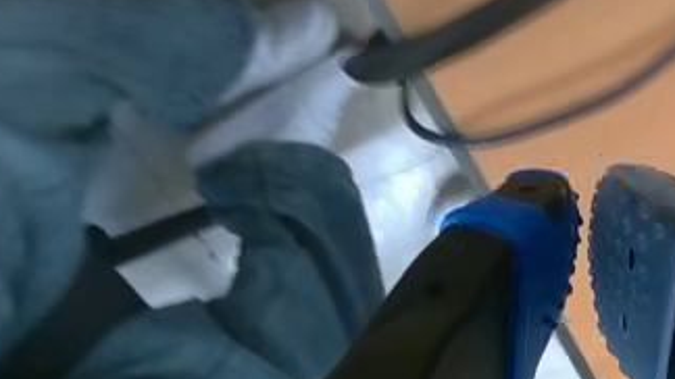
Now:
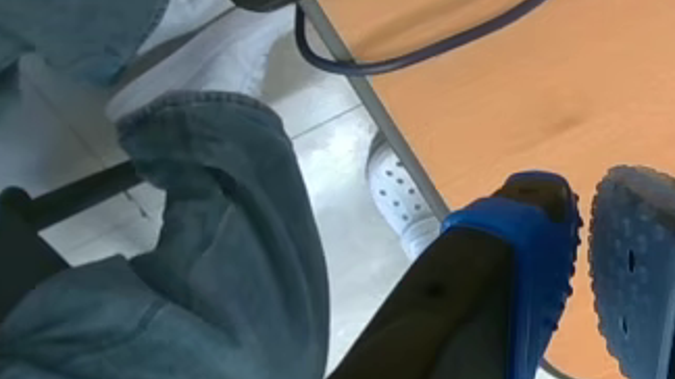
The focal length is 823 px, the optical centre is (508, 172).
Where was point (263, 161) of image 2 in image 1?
[334, 211]
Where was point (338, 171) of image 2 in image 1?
[402, 222]
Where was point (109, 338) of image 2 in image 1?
[185, 378]
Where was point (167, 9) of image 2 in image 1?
[250, 62]
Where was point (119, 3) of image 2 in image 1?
[209, 56]
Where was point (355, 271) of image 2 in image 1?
hidden
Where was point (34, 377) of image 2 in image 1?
out of view
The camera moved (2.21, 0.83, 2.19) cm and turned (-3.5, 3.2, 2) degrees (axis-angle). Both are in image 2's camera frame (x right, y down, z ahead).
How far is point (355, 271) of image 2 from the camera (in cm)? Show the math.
In image 1: hidden, so can't triangulate
Estimated depth: about 134.3 cm
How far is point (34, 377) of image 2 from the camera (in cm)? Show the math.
In image 1: out of view, so can't triangulate
Estimated depth: about 71.8 cm
